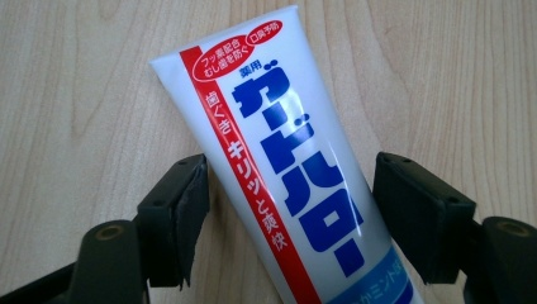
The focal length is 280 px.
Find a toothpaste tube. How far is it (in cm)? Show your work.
Position in the image: (279, 166)
Endpoints: (233, 203), (353, 152)
Size in pixels = √((353 − 233)² + (203 − 152)²) = 130 px
Actual size ≈ 4.4 cm
Depth = focal length × actual size ÷ size in pixels = 280 × 4.4 ÷ 130 = 9.5 cm
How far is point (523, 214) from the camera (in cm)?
12.7
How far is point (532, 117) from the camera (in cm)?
13.4
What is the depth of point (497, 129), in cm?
13.0
